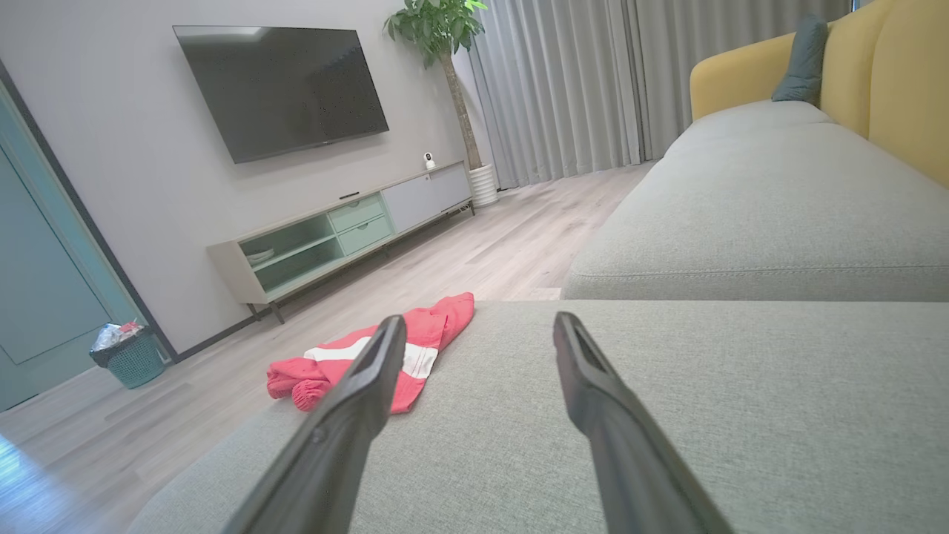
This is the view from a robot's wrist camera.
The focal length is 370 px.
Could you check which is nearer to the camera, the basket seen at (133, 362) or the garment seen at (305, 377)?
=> The garment.
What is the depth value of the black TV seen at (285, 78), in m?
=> Approx. 2.24 metres.
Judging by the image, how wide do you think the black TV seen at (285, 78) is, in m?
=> Approx. 0.73 metres.
